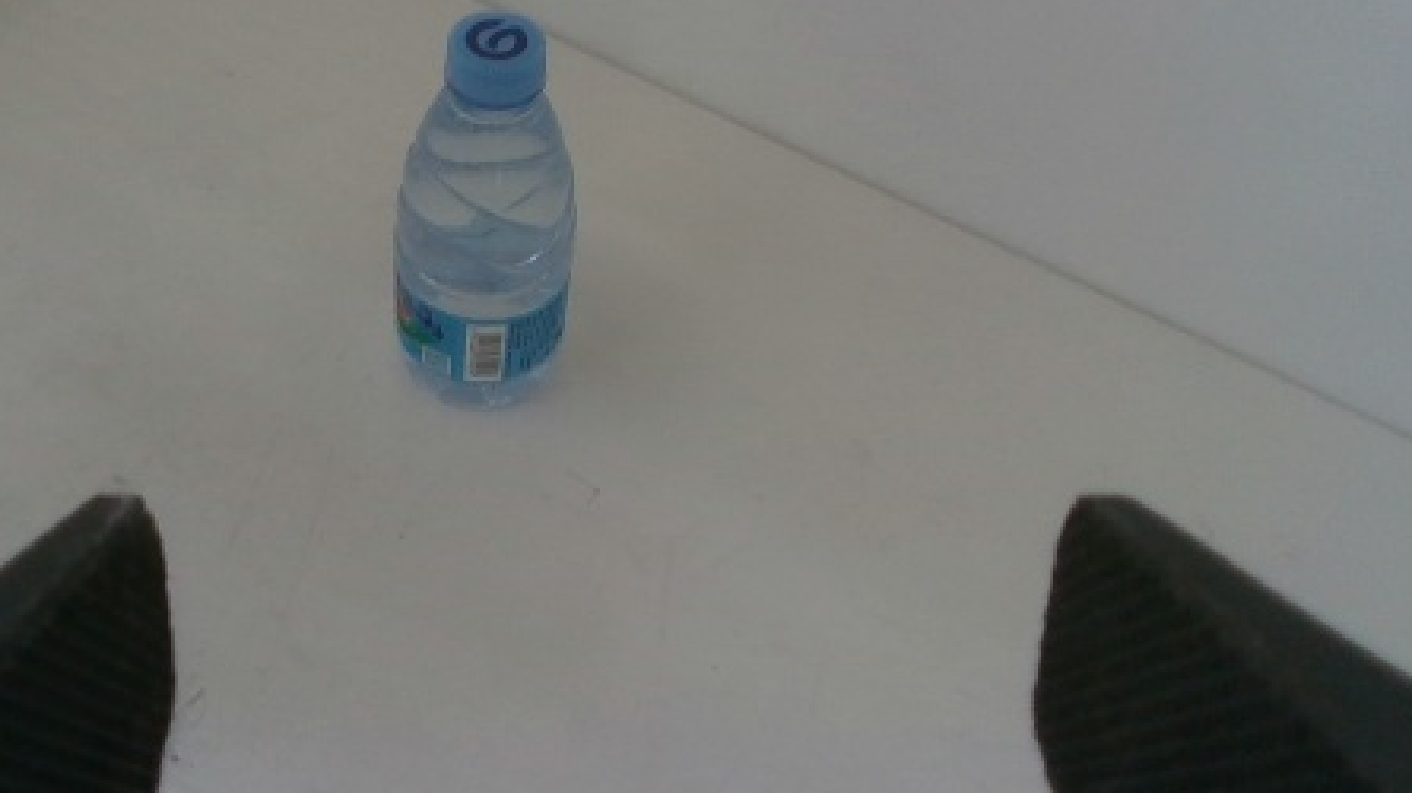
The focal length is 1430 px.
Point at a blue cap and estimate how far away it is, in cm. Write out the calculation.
Position in the image: (499, 42)
Endpoints: (448, 60), (544, 60)
Size in pixels = 544 - 448 = 96 px
Actual size: about 2.9 cm
Depth = focal length * actual size / size in pixels = 1430 * 2.9 / 96 = 43.2 cm
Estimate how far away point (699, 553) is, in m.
0.515
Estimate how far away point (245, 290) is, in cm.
57.8
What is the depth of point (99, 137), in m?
0.628
